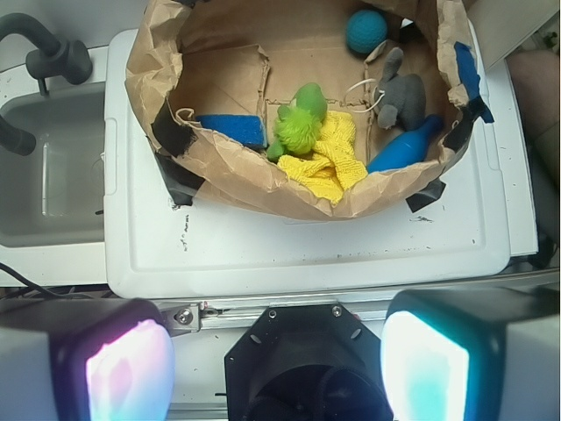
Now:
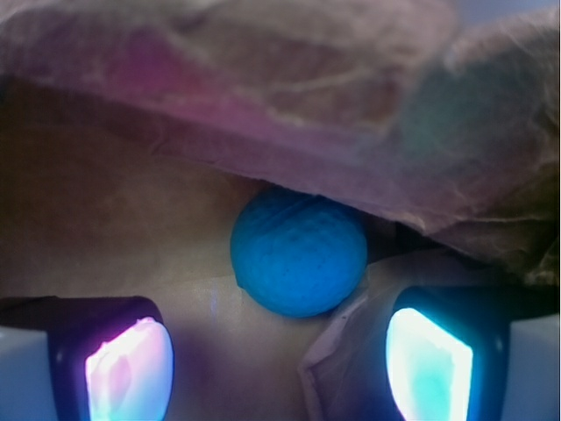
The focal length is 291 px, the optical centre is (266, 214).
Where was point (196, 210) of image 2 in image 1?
[331, 22]
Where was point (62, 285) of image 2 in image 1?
[282, 44]
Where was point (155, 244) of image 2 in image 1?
[315, 33]
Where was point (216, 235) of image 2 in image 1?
[336, 32]
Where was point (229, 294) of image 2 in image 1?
[340, 51]
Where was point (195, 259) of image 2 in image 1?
[328, 39]
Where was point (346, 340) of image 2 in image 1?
[378, 63]
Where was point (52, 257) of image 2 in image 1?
[280, 34]
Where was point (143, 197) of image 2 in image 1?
[316, 14]
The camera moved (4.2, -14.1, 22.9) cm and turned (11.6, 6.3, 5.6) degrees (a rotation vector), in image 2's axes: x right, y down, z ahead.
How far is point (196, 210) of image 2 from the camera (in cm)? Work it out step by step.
Same point in image 1: (331, 22)
Lens distortion: too large to triangulate
Depth by eye ≈ 10.2 cm
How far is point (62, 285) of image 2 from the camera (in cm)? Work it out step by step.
Same point in image 1: (282, 44)
Lens distortion: too large to triangulate
Depth by eye ≈ 10.0 cm
